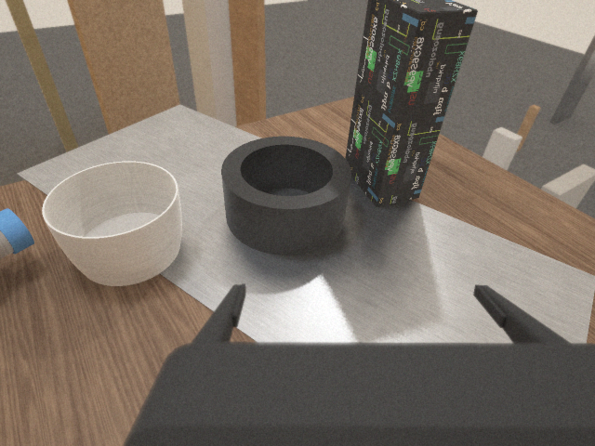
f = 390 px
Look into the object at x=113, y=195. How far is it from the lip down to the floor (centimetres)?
5 cm

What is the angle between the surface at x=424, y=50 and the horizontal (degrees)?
90°

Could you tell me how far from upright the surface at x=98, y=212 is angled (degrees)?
10°

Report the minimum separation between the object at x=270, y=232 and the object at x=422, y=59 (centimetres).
3 cm

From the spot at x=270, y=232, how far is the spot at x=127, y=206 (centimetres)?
13 cm

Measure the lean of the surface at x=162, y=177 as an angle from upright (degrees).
1°

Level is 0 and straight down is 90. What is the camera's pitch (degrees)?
41°

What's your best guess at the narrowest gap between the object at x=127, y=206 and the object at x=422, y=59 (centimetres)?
17 cm

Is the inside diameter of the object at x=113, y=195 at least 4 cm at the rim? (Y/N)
Y

